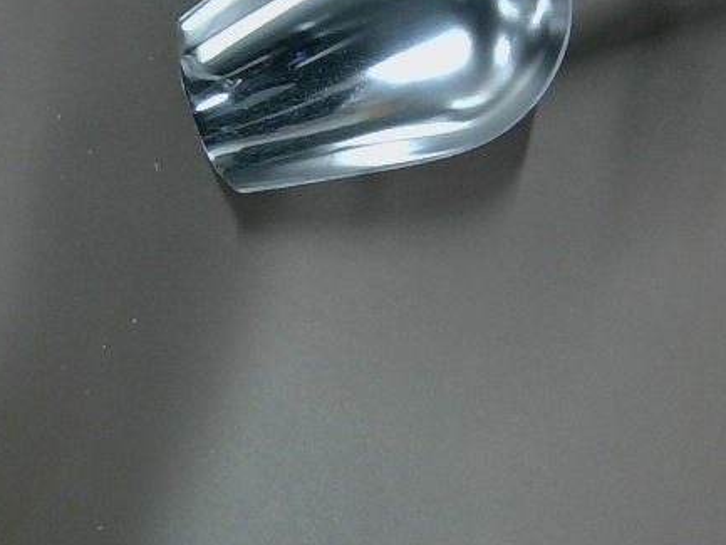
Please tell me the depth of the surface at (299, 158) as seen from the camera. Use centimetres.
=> 29.4
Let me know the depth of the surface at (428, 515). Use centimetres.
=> 31.7
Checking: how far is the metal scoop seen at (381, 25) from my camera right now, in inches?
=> 11.1
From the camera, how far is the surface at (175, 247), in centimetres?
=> 31.2
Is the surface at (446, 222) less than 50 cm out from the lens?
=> yes
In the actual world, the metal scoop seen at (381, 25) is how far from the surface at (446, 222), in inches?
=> 3.1
